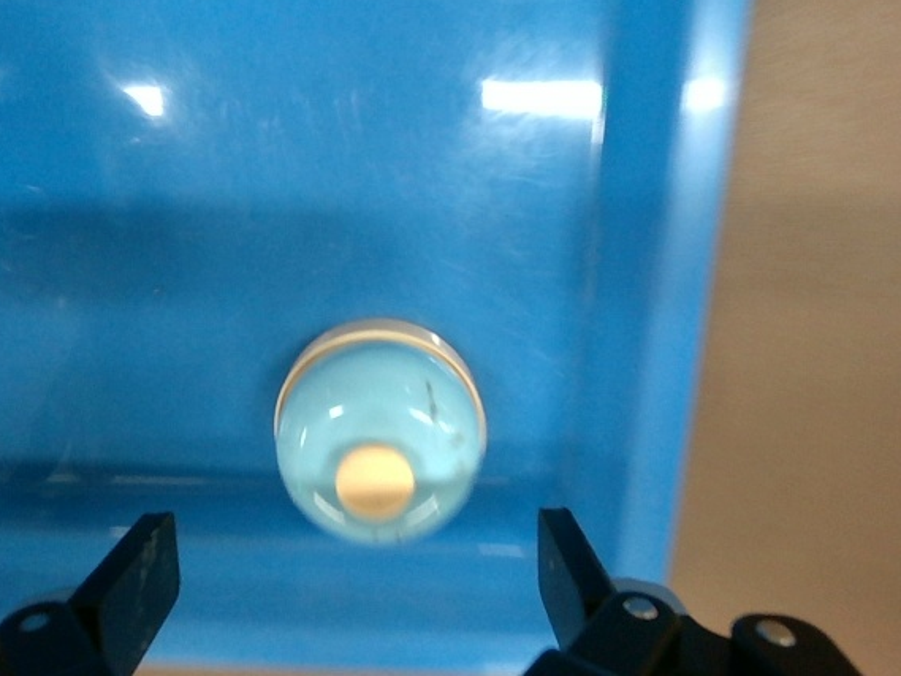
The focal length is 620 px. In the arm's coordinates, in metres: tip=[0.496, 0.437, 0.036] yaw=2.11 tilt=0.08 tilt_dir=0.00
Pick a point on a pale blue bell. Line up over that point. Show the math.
Pale blue bell: at (380, 429)
Spot straight below the gripper: (357, 521)
Error right in the image ≈ 0.006 m
Error up in the image ≈ 0.026 m
Image right, in the arm's axes = (cos(yaw), sin(yaw)) = (cos(2.11), sin(2.11)) = (-0.513, 0.858)
Image up, in the arm's axes = (-sin(yaw), cos(yaw)) = (-0.858, -0.513)
Move = error right × image right + error up × image up = 0.006 × (-0.513, 0.858) + 0.026 × (-0.858, -0.513) = (-0.025, -0.008) m
Goal = tip + move = (0.496, 0.437) + (-0.025, -0.008) = (0.471, 0.429) m
Length of the move = √((-0.025)² + (-0.008)²) = 0.026 m
Lined up before the move (within 0.02 m)? 0.026 ≥ 0.02, so no
